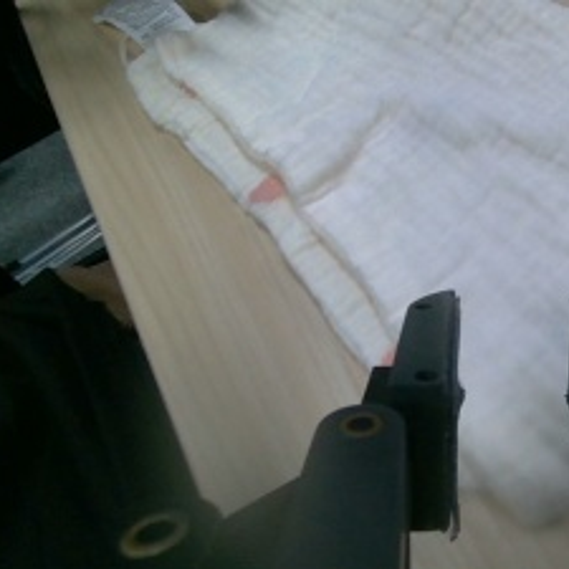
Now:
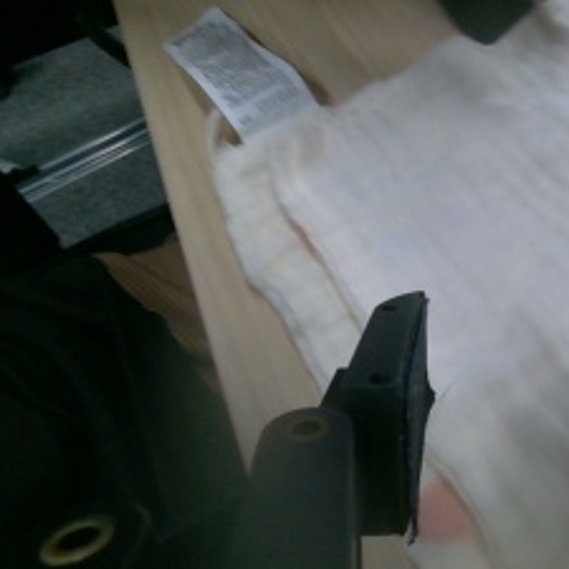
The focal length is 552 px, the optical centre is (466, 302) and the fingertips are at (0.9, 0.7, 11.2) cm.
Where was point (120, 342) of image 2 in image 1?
[66, 322]
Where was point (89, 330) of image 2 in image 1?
[42, 319]
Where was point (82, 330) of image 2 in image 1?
[36, 319]
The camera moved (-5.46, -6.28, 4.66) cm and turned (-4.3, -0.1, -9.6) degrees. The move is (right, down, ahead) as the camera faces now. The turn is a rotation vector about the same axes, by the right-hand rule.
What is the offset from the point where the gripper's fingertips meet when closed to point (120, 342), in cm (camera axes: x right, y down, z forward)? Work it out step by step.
Same point in image 1: (66, 322)
Lens distortion: small
Corrected for the turn = (66, 322) rotated by (4.3, 0.1, 9.6) degrees = (71, 214)
Parallax in y = 214 - 342 = -128 px
Pixels from centre = 214 - 302 = -88 px
Depth = (focal length · move down - pixels from centre · move ahead) / parallax = (552 · (-6.28) - (-88) · 4.66) / (-128) = (-3466.56 - (-410.08)) / (-128) = -3056.48 / (-128) = 23.9 cm
Right of the camera ≈ -15.2 cm
Down from the camera ≈ 1.7 cm
From the fingertips = (right, down, depth) - fingertips = (-15.2, 1.7, 23.9) - (0.9, 0.7, 11.2) = (-16.1, 1.0, 12.7) cm
Is that point where the fingertips would close? no
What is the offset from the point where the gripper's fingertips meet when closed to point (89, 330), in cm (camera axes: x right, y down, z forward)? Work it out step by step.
Same point in image 1: (42, 319)
Lens distortion: small
Corrected for the turn = (42, 319) rotated by (4.3, 0.1, 9.6) degrees = (48, 207)
Parallax in y = 207 - 330 = -123 px
Pixels from centre = 207 - 302 = -95 px
Depth = (focal length · move down - pixels from centre · move ahead) / parallax = (552 · (-6.28) - (-95) · 4.66) / (-123) = (-3466.56 - (-442.7)) / (-123) = -3023.86 / (-123) = 24.6 cm
Right of the camera ≈ -17.0 cm
Down from the camera ≈ 1.2 cm
From the fingertips = (right, down, depth) - fingertips = (-17.0, 1.2, 24.6) - (0.9, 0.7, 11.2) = (-17.9, 0.5, 13.4) cm
Is that point where the fingertips would close? no
